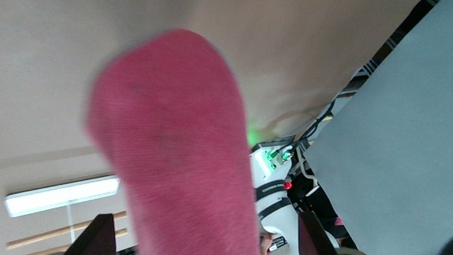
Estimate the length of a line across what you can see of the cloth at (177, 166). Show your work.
True size ≈ 9.8 cm
Opposite edges: (116, 174), (248, 158)
Size in pixels = sqrt((248 - 116)^2 + (174 - 158)^2) = 133 px
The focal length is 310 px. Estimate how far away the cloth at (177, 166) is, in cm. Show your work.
Distance from the camera = focal length * true size / size in pixels = 310 * 9.8 / 133 = 22.8 cm
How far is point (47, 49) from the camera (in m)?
0.415
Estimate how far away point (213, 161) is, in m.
0.223
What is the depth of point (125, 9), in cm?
41.3
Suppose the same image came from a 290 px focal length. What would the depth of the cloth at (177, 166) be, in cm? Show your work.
Distance from the camera = focal length * true size / size in pixels = 290 * 9.8 / 133 = 21.4 cm
